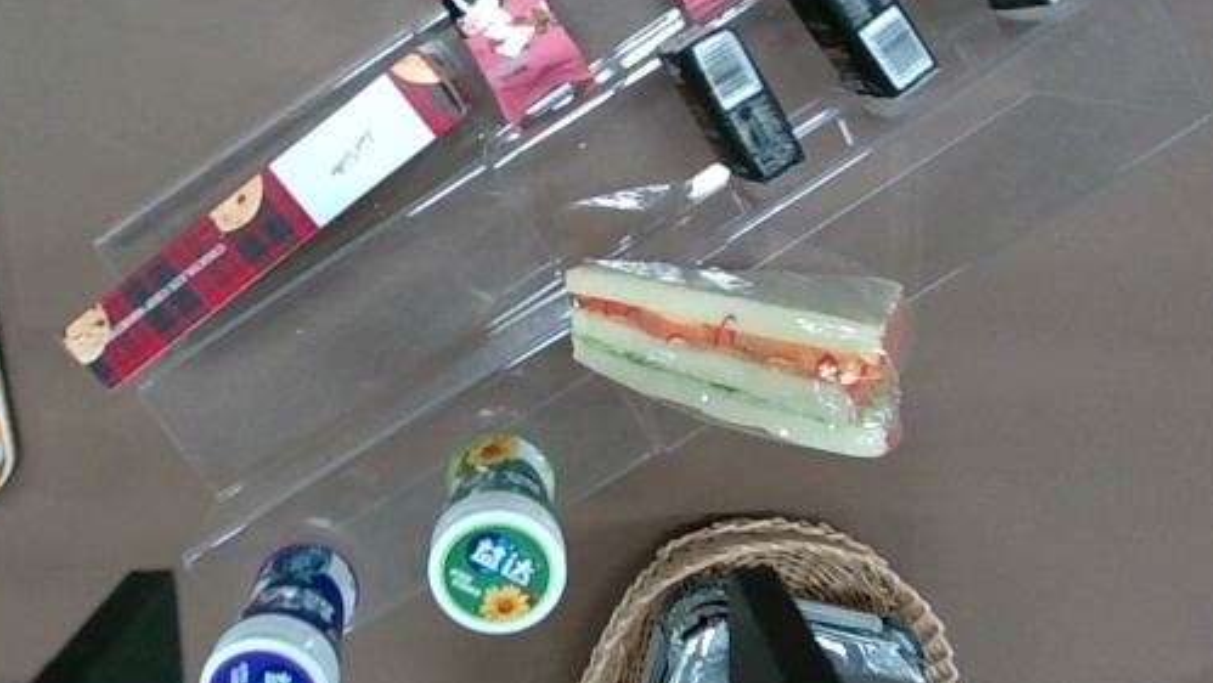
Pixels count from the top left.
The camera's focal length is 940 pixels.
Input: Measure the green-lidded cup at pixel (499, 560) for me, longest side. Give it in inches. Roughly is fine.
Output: about 4 inches
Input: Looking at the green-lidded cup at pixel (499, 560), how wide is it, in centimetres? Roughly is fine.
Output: about 5 centimetres
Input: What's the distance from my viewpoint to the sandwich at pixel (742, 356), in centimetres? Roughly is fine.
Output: about 36 centimetres
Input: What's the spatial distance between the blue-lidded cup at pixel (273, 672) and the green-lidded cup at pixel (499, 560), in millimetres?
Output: about 104 millimetres
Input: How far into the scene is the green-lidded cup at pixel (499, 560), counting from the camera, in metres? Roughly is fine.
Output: about 0.37 metres
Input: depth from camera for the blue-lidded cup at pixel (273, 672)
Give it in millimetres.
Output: about 376 millimetres
